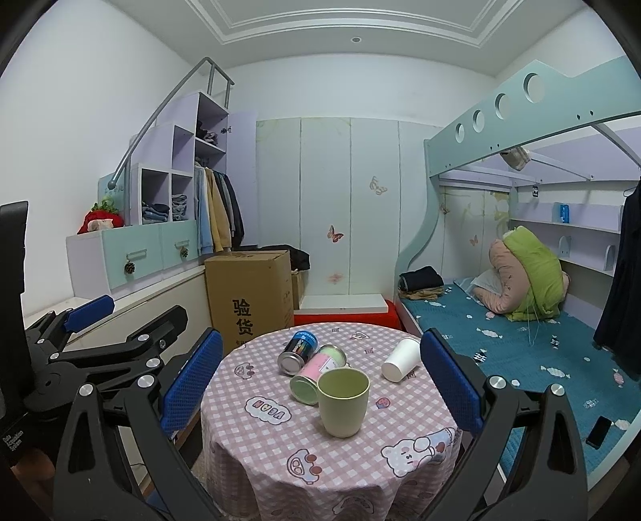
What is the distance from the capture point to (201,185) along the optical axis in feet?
4.580

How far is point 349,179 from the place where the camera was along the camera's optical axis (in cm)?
187.1

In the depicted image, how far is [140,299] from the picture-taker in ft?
2.651

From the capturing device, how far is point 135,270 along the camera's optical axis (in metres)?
0.881

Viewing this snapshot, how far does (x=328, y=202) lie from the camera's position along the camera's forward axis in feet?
6.286

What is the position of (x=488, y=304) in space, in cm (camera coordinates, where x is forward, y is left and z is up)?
(140.2, -115.8, -30.0)

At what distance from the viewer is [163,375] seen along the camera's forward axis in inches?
2.87

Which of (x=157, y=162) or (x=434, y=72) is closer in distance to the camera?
(x=157, y=162)

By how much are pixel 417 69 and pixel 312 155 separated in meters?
1.361

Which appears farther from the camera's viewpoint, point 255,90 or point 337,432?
point 255,90

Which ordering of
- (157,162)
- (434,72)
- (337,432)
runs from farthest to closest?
(434,72), (157,162), (337,432)

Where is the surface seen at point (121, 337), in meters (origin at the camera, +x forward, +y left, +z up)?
(0.661, 0.732, -0.282)

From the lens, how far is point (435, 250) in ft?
6.259

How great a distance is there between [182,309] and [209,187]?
1.530 metres

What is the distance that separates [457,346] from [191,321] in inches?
54.28

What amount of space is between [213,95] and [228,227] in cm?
140.4

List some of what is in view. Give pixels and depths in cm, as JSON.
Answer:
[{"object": "pale green cup", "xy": [343, 402], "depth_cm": 30.1}, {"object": "white paper cup", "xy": [401, 364], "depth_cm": 45.8}, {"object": "bunk bed", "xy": [521, 341], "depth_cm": 93.5}, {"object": "pink checked cloth", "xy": [281, 449], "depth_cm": 30.3}]

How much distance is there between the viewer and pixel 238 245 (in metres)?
1.875
